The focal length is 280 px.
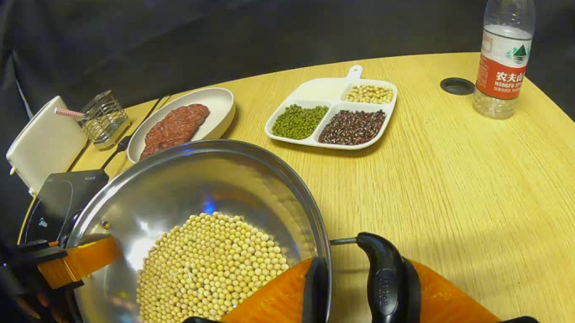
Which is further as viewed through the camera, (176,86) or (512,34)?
(176,86)

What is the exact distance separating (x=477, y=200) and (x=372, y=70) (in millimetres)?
334

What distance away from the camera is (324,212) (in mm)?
246

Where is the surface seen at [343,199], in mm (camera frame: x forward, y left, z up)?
(250, -53, -41)

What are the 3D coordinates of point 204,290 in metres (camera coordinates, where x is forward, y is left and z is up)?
(0.204, 0.080, -0.125)

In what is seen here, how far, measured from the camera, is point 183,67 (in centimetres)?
59.6

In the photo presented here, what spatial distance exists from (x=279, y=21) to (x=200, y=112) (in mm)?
259

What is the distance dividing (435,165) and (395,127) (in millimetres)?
84

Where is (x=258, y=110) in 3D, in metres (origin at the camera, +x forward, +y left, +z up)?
(0.436, 0.051, 0.094)

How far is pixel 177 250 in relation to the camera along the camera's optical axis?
246 mm

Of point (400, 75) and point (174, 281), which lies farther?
point (400, 75)

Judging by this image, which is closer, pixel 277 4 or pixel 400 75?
pixel 400 75

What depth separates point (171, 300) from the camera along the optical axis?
0.662ft

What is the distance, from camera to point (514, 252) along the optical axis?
0.470 ft

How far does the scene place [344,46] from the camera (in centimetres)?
49.2

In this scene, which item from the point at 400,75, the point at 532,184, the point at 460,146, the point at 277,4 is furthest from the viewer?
the point at 277,4

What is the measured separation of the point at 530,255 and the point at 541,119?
0.729 feet

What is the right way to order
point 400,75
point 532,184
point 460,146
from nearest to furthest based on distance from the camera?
1. point 532,184
2. point 460,146
3. point 400,75

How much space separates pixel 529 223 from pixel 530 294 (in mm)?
75

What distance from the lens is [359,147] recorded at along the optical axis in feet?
0.906

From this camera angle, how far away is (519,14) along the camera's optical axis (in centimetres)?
15.8

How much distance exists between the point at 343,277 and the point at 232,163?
0.461ft

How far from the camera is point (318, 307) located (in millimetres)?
102
